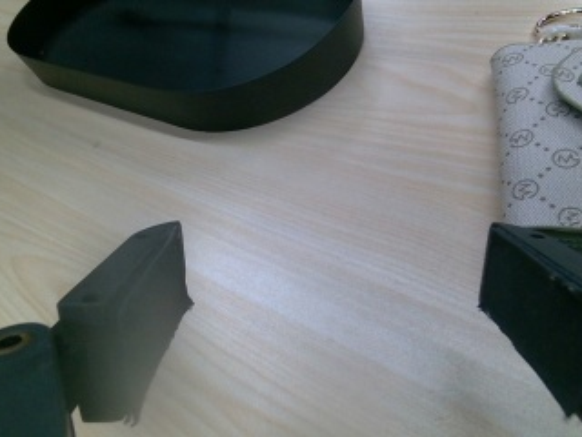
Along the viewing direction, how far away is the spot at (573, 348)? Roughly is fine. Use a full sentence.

In camera coordinates, the spot at (573, 348) has a depth of 3 in.

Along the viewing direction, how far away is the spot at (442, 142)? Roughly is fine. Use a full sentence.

In camera coordinates, the spot at (442, 142) has a depth of 7 in.

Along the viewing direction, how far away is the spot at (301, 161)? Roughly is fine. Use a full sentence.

In camera coordinates, the spot at (301, 161) has a depth of 8 in.

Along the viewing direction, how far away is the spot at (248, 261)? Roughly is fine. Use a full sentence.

In camera coordinates, the spot at (248, 261) has a depth of 7 in.

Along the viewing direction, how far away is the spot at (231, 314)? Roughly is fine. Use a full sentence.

In camera coordinates, the spot at (231, 314) has a depth of 6 in.

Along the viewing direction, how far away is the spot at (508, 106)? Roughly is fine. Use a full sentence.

In camera coordinates, the spot at (508, 106) has a depth of 6 in.

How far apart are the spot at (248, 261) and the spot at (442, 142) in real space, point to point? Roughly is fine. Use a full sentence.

The spot at (248, 261) and the spot at (442, 142) sit about 4 in from each other.

